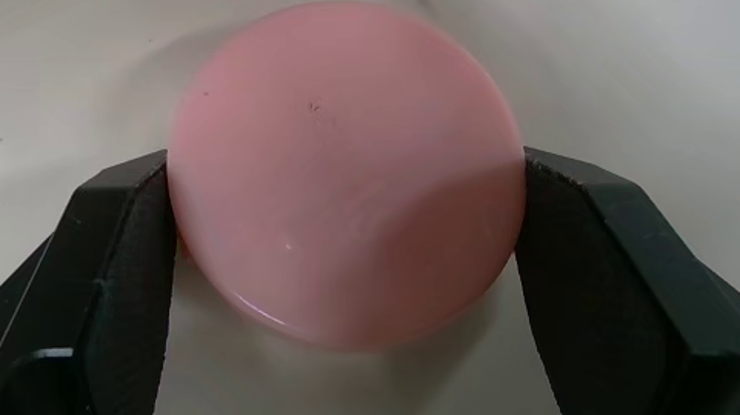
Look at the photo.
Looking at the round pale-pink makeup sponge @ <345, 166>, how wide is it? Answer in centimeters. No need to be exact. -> 5 cm
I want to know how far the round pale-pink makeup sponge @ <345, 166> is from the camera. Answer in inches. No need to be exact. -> 3 in
